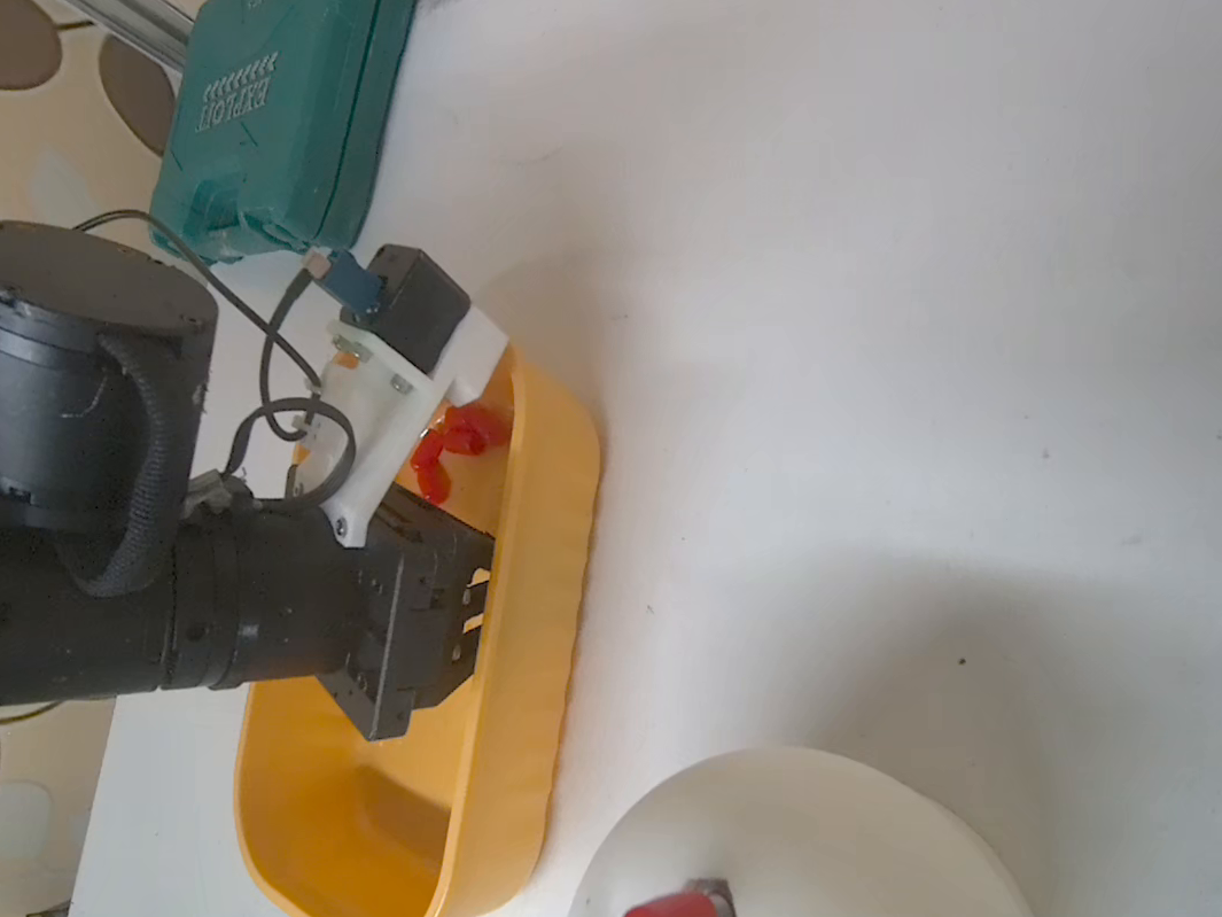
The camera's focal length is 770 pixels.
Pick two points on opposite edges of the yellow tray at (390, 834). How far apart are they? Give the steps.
Physical size ≈ 21.1 cm
Edge pixels: (290, 913), (592, 518)
Apparent size = √((592 − 290)² + (913 − 518)²) = 497 px
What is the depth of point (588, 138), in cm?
38.6
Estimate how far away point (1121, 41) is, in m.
0.24
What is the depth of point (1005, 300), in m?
0.25
